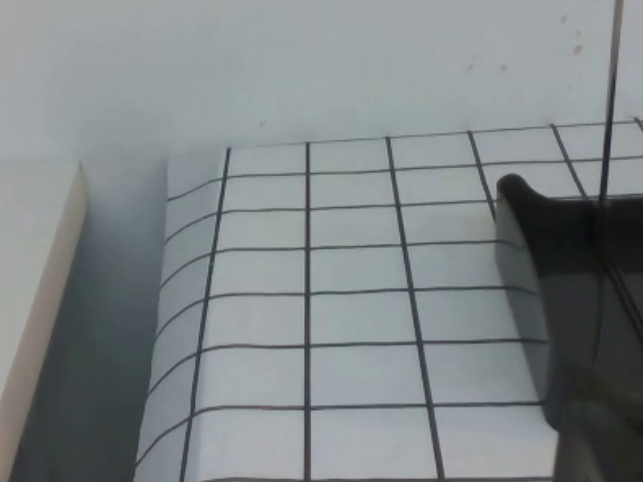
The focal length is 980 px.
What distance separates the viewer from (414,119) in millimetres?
635

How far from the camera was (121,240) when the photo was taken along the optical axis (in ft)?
2.202

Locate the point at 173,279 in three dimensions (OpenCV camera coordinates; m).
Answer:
(-0.081, 0.021, 0.531)

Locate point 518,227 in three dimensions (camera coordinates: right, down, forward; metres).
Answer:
(0.091, -0.007, 0.467)

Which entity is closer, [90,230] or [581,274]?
[581,274]

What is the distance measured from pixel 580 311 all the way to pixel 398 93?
20.3 centimetres

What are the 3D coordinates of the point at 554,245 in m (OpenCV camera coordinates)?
(0.120, 0.002, 0.521)

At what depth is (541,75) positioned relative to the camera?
2.046ft

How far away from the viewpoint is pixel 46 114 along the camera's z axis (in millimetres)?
615

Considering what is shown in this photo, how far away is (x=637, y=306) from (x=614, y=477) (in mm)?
410

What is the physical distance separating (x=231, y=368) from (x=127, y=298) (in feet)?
0.886

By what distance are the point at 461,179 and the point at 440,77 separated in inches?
2.90

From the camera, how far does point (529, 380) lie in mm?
434

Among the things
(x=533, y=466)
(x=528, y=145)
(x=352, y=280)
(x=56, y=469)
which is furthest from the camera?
(x=56, y=469)

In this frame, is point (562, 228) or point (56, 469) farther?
point (56, 469)

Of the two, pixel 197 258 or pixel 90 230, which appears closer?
pixel 197 258

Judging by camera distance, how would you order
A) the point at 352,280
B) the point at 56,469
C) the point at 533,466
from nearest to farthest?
the point at 533,466 < the point at 352,280 < the point at 56,469

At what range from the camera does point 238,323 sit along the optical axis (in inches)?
18.73

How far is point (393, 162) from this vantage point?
0.610 metres

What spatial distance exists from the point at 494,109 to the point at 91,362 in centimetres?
34.4

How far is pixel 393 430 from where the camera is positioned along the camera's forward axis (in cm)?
41.0

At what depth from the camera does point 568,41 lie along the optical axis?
24.12 inches

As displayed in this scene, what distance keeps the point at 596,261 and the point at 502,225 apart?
5.4cm
